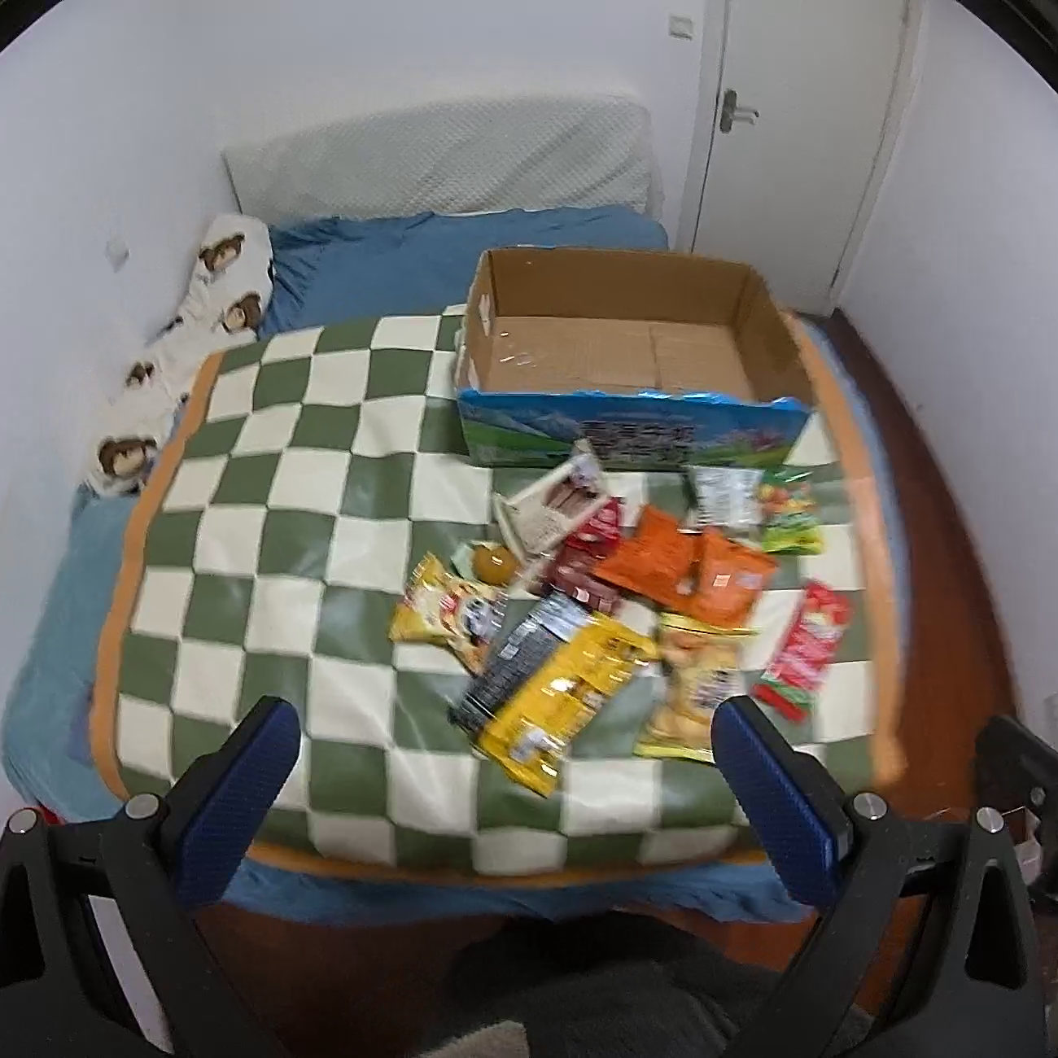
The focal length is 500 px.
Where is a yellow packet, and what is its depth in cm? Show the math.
Position in the image: (562, 696)
Opposite edges: (507, 773), (623, 625)
Size in the image = √((623 − 507)² + (773 − 625)²) = 188 px
True size ≈ 13.3 cm
Depth = focal length × true size ÷ size in the image = 500 × 13.3 ÷ 188 = 35.4 cm
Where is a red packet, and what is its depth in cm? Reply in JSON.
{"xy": [788, 684], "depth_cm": 34.6}
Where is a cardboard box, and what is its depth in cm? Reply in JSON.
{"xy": [666, 358], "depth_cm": 50.7}
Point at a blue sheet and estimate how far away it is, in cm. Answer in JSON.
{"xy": [340, 269], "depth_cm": 123.8}
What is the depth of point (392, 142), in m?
1.122
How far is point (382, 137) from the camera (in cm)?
110.1
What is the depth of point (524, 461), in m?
0.422
